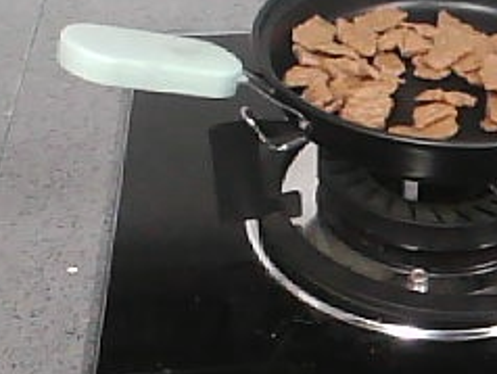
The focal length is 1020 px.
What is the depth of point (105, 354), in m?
0.407
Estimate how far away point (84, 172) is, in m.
0.496
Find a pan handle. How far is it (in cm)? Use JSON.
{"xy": [105, 55], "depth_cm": 34.3}
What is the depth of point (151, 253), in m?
0.450
